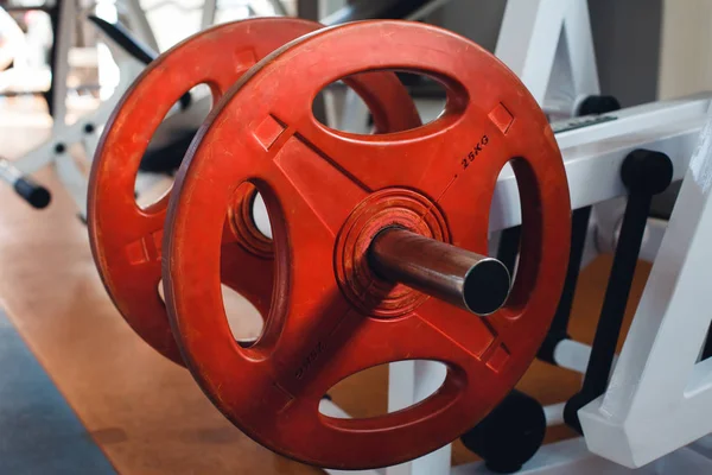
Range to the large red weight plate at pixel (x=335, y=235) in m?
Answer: 1.21 m.
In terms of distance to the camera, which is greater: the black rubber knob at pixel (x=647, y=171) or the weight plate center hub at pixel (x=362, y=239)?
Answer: The black rubber knob.
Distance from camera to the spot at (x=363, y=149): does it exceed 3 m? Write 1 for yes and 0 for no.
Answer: 0
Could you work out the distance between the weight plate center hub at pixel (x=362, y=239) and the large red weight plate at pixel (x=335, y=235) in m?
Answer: 0.03 m.
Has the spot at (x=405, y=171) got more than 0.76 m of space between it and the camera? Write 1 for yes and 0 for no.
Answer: 1
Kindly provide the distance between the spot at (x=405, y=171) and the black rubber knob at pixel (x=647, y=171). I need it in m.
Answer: 0.38 m.
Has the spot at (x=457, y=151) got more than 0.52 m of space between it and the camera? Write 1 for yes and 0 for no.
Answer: 1
